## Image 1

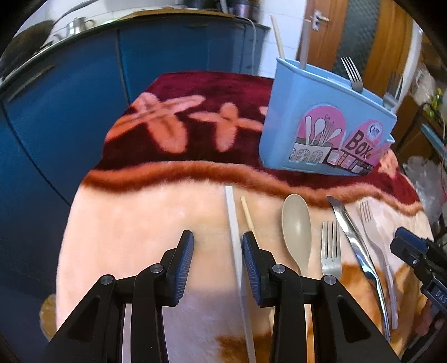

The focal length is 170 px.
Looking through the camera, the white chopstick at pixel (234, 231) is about 12.9 cm away.
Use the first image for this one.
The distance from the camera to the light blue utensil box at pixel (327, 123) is 12.4 cm.
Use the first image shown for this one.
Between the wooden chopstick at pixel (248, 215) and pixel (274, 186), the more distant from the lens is pixel (274, 186).
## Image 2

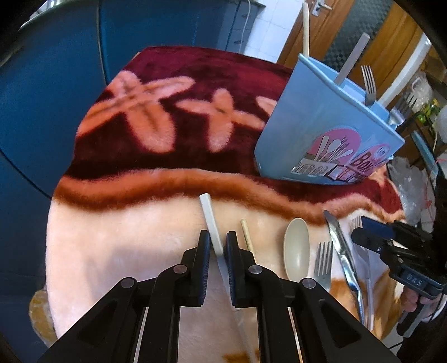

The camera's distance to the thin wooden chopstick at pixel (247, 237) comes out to 12.7 cm.
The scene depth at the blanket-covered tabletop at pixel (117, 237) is 10.8 cm.
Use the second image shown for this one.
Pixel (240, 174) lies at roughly 15.3 cm from the camera.
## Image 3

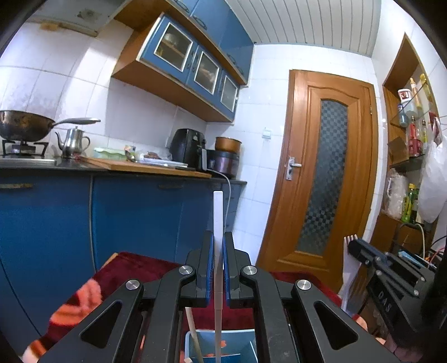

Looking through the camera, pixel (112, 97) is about 79.0 cm away.
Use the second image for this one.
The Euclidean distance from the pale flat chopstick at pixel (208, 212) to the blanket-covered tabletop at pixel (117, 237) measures 7.2 cm.
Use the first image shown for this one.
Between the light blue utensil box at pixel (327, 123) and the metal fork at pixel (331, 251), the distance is 11.4 cm.
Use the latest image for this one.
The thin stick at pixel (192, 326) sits 11.1 cm from the camera.
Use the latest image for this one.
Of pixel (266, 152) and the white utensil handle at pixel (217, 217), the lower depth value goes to the white utensil handle at pixel (217, 217).
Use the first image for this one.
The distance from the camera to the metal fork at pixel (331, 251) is 12.3 cm.
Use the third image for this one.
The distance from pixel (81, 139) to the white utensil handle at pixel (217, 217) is 93.1 cm.
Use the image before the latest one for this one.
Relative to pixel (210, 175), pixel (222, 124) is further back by 3.4 cm.
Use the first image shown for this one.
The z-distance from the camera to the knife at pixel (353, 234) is 13.0 cm.
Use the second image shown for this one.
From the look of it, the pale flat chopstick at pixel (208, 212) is 12.8 cm from the camera.
